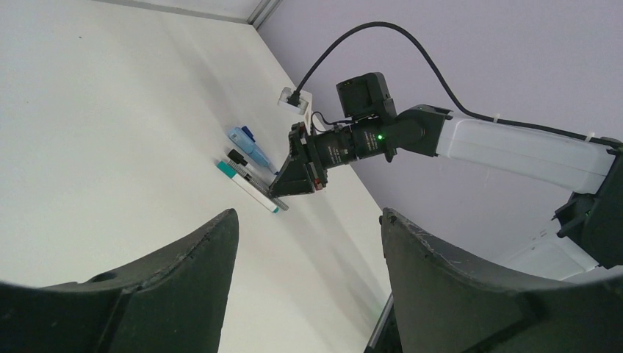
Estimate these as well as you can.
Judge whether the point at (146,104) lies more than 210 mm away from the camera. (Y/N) Y
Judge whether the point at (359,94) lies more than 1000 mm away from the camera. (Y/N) N
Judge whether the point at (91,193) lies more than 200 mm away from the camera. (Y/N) Y
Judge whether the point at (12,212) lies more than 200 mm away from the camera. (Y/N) Y
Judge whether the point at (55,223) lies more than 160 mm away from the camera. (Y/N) Y
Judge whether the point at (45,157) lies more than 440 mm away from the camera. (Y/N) N
